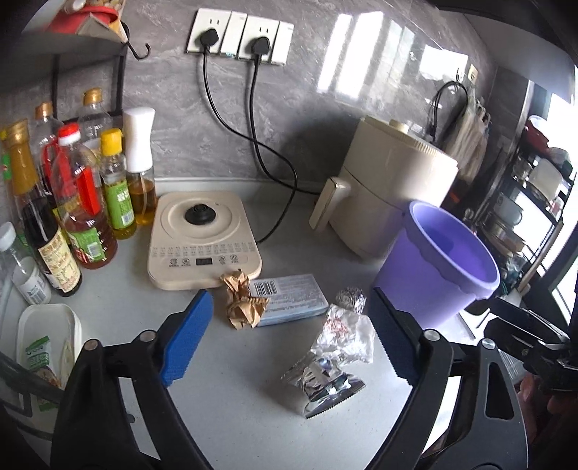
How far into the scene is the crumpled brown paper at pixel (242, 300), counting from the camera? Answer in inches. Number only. 9.5
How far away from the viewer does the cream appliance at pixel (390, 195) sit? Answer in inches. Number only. 13.4
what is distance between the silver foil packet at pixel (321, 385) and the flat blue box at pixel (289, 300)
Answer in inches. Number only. 5.0
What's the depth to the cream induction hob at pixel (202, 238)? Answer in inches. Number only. 13.1
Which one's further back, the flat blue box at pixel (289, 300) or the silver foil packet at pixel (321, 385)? flat blue box
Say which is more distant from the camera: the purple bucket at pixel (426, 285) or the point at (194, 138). point at (194, 138)
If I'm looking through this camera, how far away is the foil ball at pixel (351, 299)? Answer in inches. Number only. 11.9
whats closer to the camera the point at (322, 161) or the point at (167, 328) point at (167, 328)
